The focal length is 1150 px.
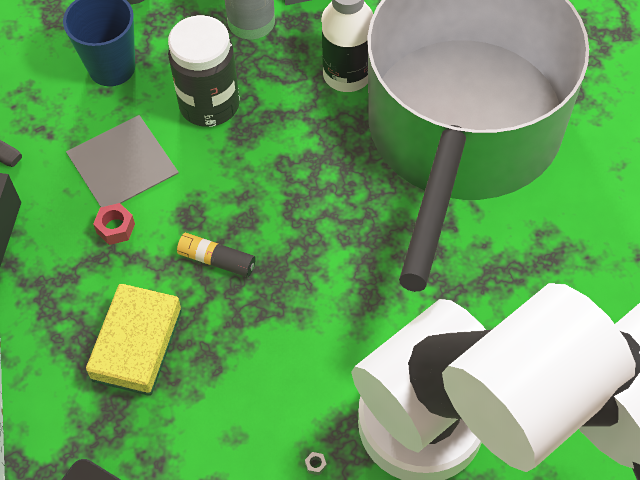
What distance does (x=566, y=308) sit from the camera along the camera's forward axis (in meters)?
0.706

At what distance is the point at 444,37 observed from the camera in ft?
3.867

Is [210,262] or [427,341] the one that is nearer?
[427,341]

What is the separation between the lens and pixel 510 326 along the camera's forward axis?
2.335ft

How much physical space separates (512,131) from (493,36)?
0.209m

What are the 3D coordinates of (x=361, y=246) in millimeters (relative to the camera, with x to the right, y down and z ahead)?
(39, 6, 1071)

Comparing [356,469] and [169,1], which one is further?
[169,1]

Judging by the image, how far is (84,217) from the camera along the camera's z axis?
1091mm

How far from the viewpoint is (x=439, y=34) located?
1.173 m

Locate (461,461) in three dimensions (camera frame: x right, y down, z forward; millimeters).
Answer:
(115, 180, 934)

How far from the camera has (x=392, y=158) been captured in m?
1.097

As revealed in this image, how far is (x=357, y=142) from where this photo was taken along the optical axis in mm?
1129

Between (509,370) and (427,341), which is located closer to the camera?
(509,370)

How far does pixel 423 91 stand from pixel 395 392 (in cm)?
40.9

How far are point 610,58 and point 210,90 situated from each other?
0.412 metres

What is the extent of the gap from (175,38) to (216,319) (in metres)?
0.262

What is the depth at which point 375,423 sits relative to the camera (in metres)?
0.948
